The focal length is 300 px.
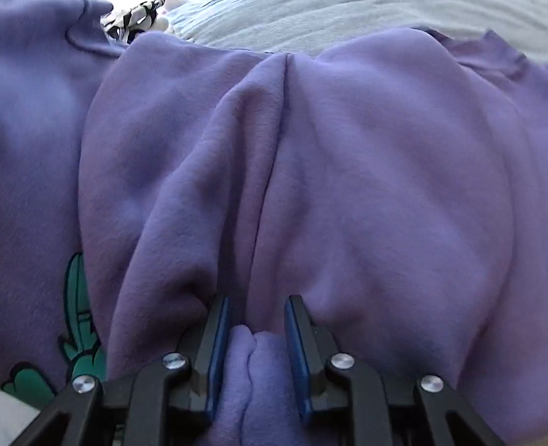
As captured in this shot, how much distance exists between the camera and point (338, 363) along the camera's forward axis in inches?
2.98

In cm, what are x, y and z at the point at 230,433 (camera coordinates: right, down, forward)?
(-1.1, 5.5, 6.4)

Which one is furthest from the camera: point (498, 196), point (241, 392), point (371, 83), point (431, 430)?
point (371, 83)

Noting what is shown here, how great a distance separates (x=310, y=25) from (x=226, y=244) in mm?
374

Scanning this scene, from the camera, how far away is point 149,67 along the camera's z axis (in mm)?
141

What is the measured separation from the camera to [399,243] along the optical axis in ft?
0.313

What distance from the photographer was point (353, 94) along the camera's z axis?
0.129 m

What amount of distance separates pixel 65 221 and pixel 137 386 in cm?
8.2

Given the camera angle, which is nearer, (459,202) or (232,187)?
(459,202)

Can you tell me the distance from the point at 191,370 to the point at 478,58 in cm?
28.7

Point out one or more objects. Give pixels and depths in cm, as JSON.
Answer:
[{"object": "purple sweatshirt", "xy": [353, 162], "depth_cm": 11.4}]

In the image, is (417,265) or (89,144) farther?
(89,144)

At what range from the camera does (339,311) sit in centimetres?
9.9

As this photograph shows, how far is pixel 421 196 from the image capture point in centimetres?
10.3

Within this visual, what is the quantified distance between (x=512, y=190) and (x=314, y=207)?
94mm

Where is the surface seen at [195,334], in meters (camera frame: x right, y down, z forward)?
(-0.025, 0.036, 0.090)

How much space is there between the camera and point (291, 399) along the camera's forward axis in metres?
0.077

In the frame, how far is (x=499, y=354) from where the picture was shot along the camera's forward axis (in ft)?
0.275
